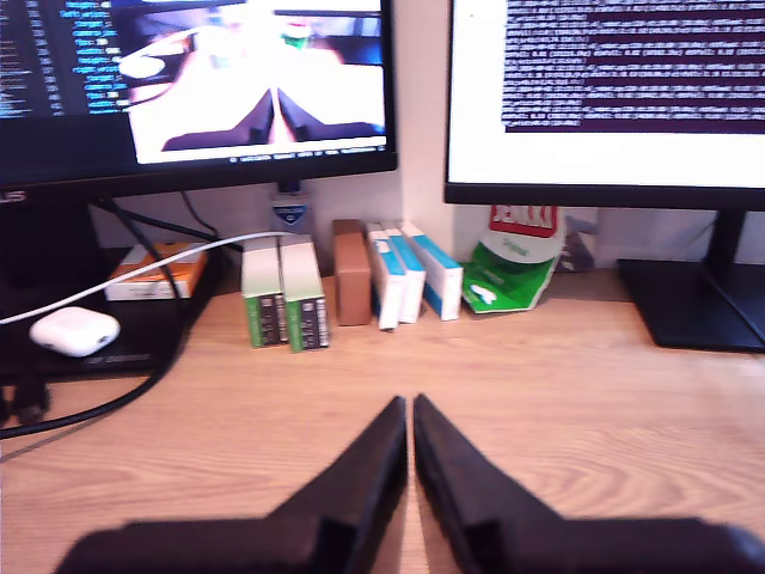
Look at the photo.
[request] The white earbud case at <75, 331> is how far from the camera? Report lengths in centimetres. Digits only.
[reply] 42.2
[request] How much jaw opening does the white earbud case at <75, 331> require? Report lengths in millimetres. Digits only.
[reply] 59
